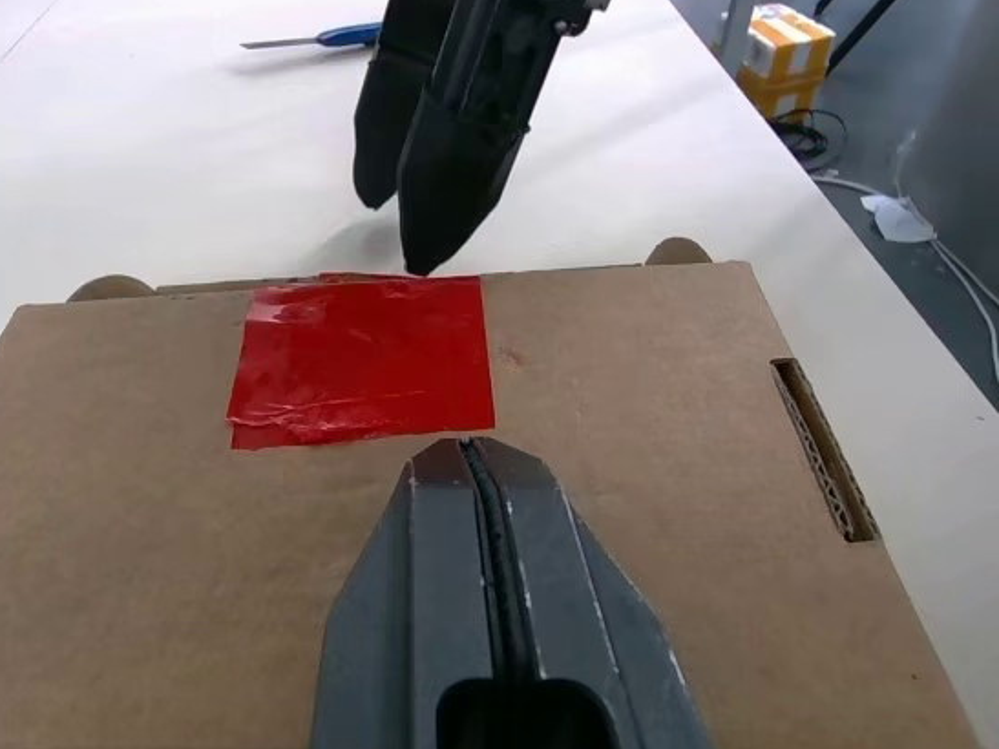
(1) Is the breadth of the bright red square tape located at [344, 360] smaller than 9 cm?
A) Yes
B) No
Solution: A)
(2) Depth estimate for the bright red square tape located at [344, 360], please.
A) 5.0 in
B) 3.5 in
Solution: A)
